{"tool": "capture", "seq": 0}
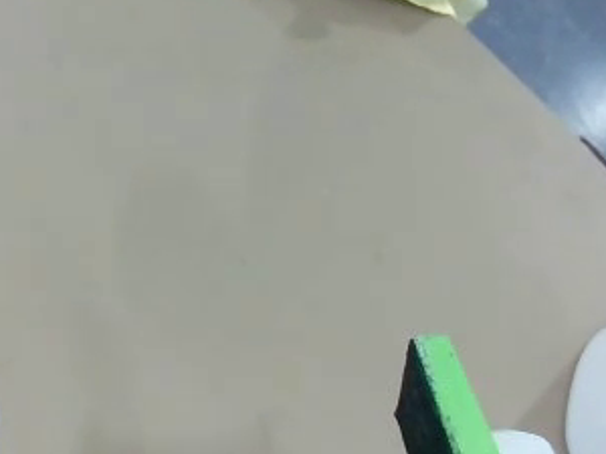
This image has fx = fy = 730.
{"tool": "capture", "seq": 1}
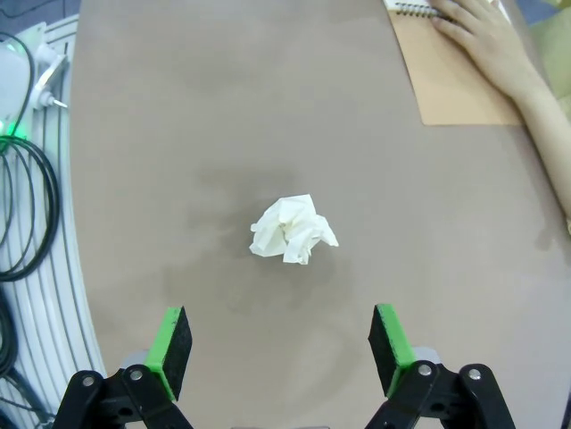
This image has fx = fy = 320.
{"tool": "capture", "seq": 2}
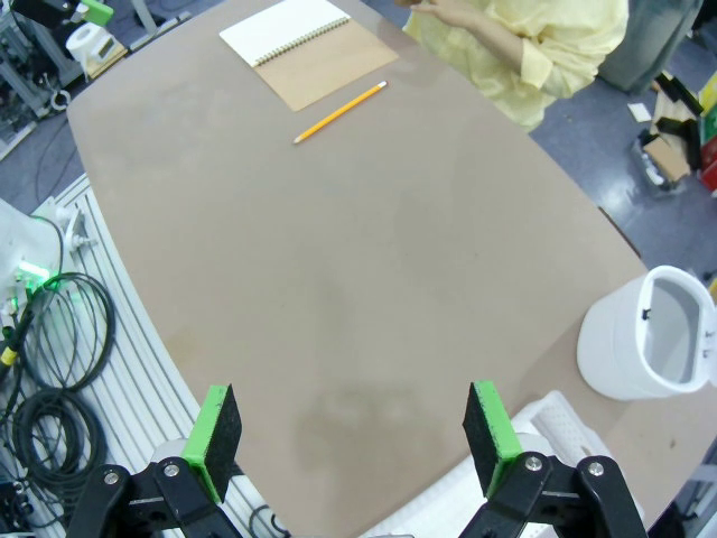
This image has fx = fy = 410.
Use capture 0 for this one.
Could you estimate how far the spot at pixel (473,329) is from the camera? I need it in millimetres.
494 millimetres

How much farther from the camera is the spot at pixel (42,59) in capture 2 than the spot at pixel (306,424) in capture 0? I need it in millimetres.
1076 millimetres

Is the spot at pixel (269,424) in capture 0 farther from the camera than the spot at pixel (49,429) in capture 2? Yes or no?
No

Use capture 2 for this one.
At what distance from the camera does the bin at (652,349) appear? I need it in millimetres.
438 millimetres

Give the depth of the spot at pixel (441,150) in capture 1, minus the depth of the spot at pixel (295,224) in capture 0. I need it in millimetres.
-210 millimetres

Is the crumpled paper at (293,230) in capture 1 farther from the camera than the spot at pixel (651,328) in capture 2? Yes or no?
No

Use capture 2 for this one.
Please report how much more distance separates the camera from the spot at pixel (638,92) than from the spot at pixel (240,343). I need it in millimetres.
1250 millimetres

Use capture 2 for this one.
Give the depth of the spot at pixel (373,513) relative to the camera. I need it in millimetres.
413 millimetres

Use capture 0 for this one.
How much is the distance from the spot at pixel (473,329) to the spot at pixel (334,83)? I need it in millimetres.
207 millimetres

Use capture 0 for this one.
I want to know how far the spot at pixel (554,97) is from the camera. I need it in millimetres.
1725 millimetres

